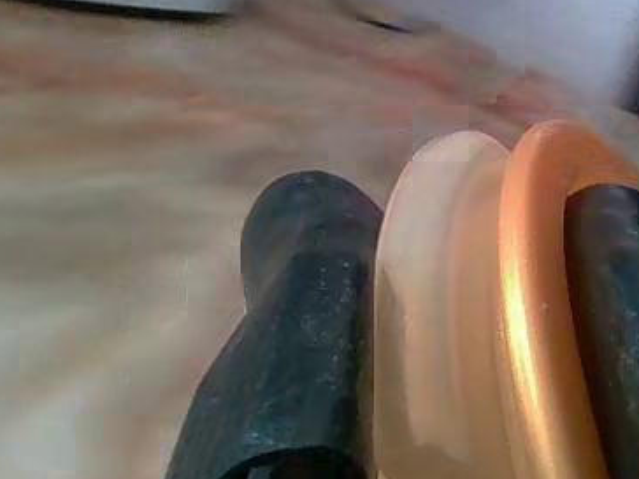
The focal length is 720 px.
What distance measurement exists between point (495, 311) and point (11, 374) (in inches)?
9.01

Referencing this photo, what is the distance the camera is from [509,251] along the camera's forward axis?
7.3 centimetres

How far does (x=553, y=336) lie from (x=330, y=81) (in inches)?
16.67

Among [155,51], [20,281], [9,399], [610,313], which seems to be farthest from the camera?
[155,51]

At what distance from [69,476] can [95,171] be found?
16.6 centimetres

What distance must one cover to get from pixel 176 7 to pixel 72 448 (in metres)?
0.341

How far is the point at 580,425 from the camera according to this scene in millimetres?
63

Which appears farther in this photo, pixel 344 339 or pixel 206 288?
pixel 206 288

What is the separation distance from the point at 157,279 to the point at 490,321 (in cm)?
24.7

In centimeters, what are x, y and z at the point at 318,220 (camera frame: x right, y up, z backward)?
(0.0, 0.2, -8.7)

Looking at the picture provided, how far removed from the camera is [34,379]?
26.2cm

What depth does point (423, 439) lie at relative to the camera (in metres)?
0.073

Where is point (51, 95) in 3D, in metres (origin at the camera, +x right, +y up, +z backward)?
(-0.145, 0.080, -0.408)

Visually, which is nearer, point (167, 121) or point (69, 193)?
point (69, 193)

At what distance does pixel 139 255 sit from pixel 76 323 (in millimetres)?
44

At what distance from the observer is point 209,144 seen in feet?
1.285

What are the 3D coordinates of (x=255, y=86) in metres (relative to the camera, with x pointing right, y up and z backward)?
(-0.040, 0.096, -0.450)

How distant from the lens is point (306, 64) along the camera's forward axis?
49.1 cm

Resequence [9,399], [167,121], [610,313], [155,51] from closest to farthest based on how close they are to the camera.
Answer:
[610,313], [9,399], [167,121], [155,51]

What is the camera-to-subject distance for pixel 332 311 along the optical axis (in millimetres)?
69

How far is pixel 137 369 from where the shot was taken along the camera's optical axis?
271 mm

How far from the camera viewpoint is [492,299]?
7.5 cm

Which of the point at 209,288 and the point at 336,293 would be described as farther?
the point at 209,288
